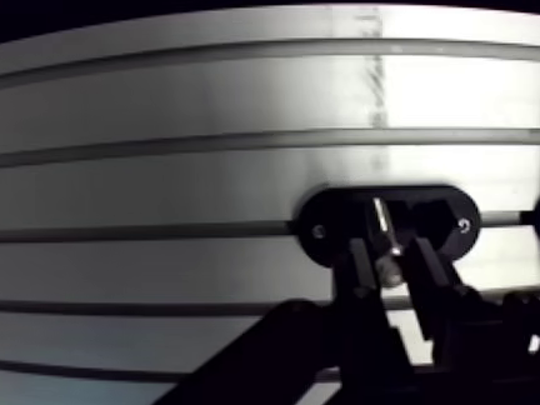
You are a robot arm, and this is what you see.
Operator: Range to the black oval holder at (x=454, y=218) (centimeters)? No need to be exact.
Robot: 25 centimeters.
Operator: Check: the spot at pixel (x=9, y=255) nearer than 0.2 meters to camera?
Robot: No.
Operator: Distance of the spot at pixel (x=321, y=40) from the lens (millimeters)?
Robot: 252 millimeters.
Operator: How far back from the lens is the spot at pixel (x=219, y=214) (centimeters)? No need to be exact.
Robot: 27 centimeters.
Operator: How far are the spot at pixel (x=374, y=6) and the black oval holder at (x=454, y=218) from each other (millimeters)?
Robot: 124 millimeters.
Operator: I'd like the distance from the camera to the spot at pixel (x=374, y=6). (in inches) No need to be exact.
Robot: 9 inches.
